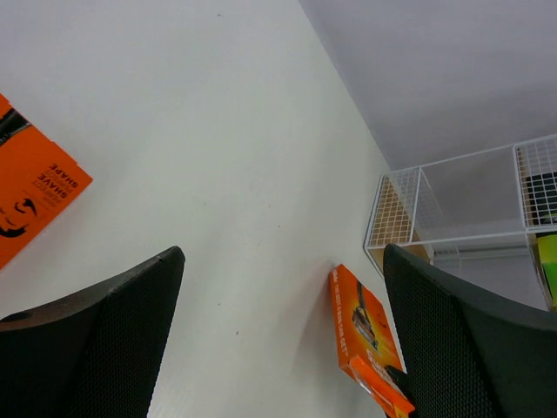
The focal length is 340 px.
In terms of distance from the camera, by what margin does pixel (112, 140) exceed pixel (452, 285), in millimetres? Just the number.
Answer: 180
What is the distance between the camera and the held orange card near (365, 335), in millimetres? Just the number.
Answer: 390
how far away is pixel (137, 235) from the camera in this shot
Use millimetres. Just the number.
Answer: 281
distance camera pixel (513, 86)
Use millimetres. Just the number.
Answer: 577
At what distance from the camera does pixel (233, 147) appear, in millimetres? Just the number.
Answer: 385
